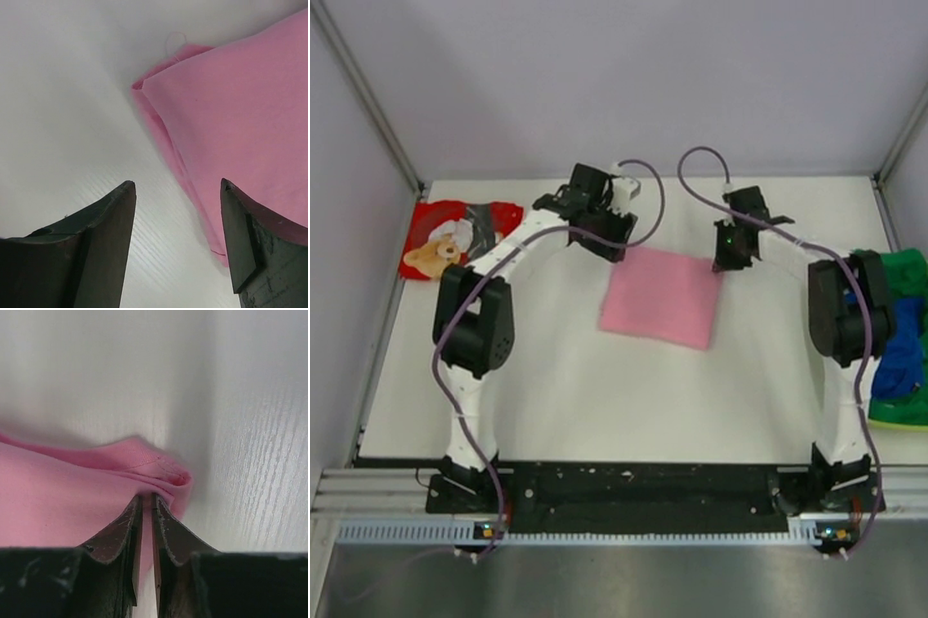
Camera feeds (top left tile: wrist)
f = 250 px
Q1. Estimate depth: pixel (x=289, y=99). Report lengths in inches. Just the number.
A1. 8.0

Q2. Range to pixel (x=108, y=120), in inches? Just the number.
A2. 8.6

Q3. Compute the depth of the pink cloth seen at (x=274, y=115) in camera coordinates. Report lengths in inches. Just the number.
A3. 8.1

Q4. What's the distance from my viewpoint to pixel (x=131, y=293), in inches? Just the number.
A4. 10.2

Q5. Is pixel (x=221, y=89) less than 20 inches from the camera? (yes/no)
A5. Yes

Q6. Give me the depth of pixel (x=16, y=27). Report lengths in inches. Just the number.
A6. 8.1

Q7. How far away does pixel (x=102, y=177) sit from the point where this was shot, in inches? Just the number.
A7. 9.1

